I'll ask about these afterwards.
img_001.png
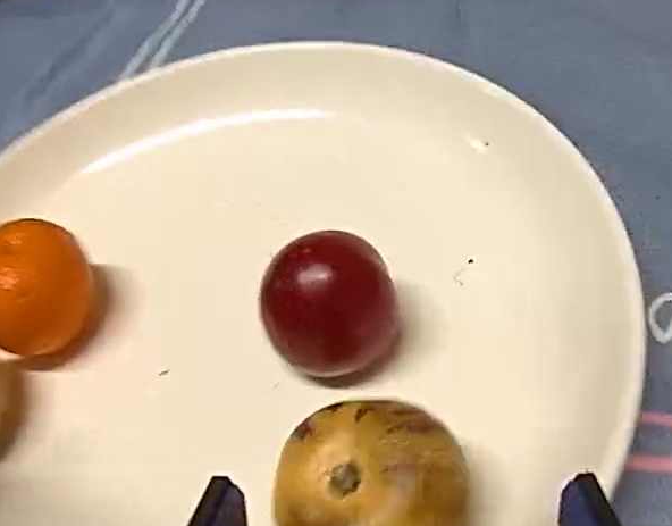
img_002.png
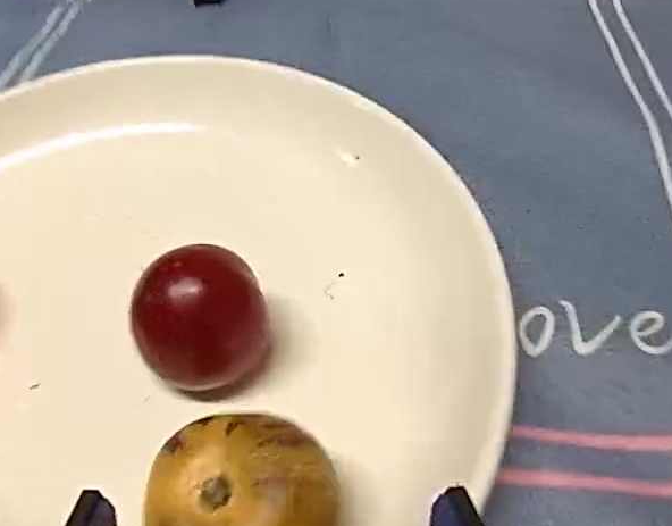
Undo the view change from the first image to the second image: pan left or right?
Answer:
left
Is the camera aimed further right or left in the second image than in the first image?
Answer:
right
